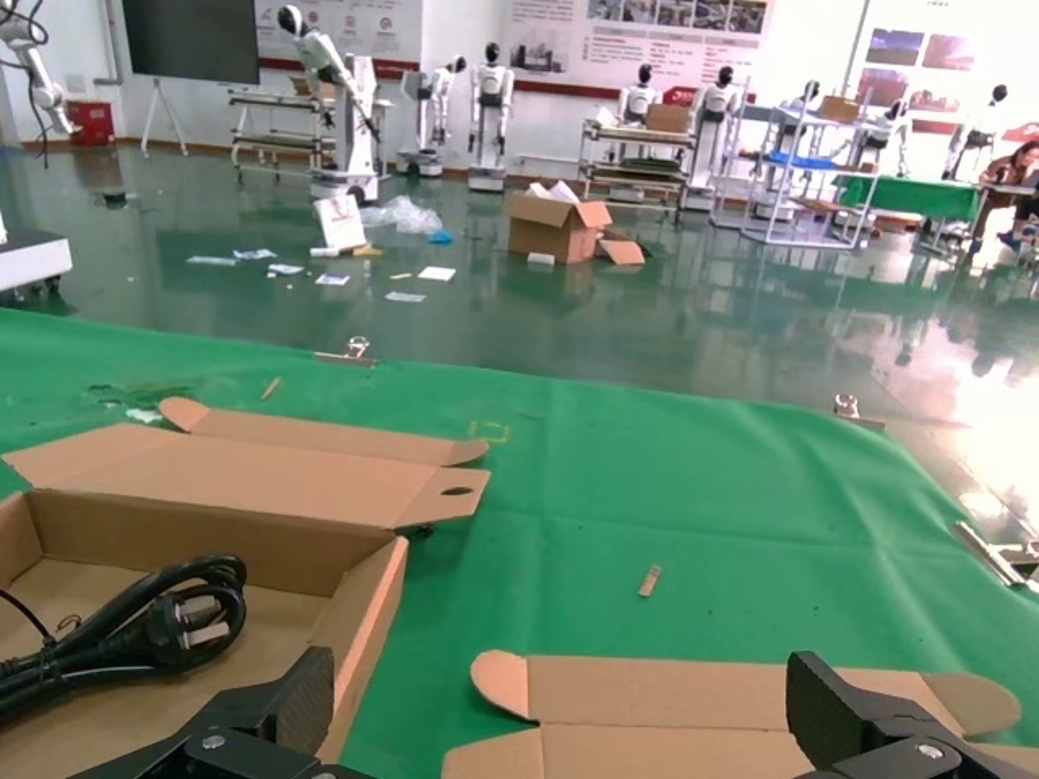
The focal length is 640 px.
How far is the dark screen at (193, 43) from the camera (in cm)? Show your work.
True size ≈ 109.5 cm
Edge pixels: (129, 43), (257, 43)
Size in the image = 257 − 129 = 128 px
Distance = focal length × true size ÷ size in the image = 640 × 109.5 ÷ 128 = 547.5 cm
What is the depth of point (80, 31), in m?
5.286
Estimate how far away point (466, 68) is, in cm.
566.8
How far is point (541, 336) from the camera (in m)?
3.071
